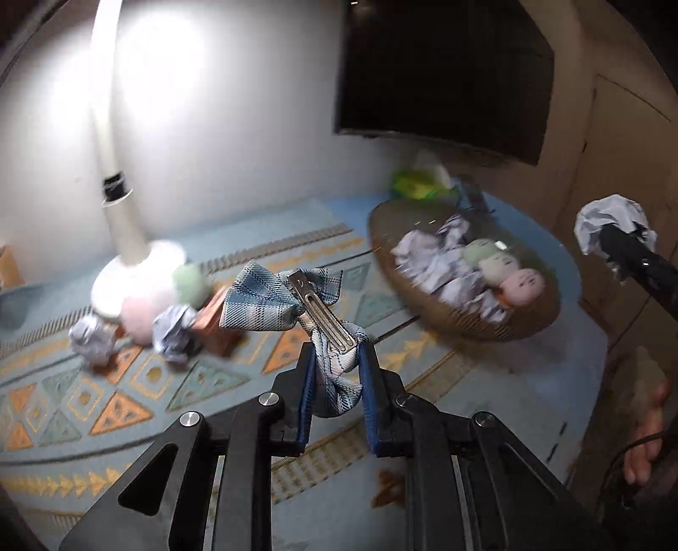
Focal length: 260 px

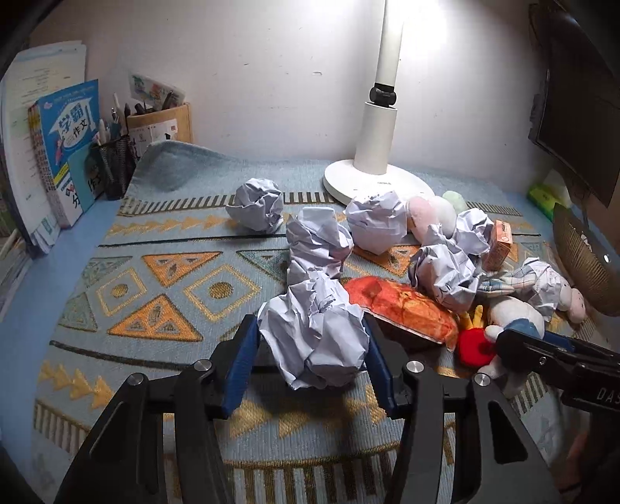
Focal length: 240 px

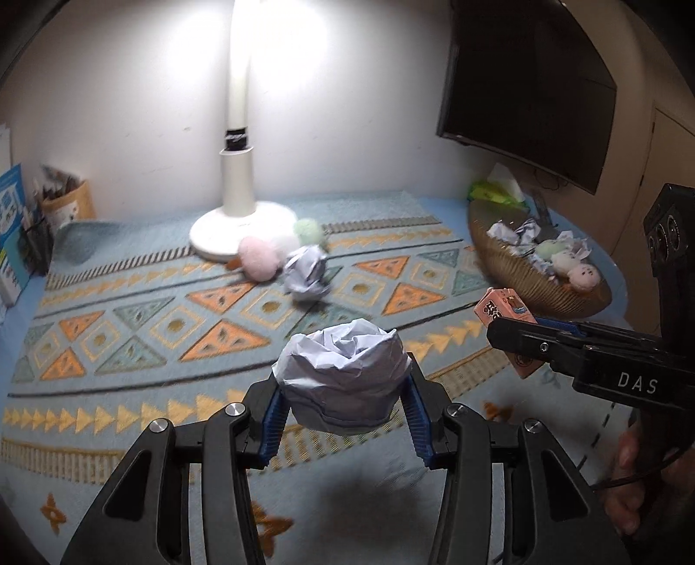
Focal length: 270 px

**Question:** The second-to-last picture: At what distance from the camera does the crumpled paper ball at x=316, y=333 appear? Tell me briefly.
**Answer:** It's about 4.0 inches away.

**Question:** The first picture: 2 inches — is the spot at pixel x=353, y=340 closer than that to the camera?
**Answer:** No

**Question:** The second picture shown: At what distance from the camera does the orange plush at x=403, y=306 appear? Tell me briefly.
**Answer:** It's about 5.1 inches away.

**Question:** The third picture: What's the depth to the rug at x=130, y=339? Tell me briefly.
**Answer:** The camera is 7.7 inches from the rug at x=130, y=339.

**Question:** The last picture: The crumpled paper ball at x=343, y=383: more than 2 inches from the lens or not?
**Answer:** Yes

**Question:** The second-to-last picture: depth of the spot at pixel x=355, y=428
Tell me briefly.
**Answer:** Around 4.2 inches.

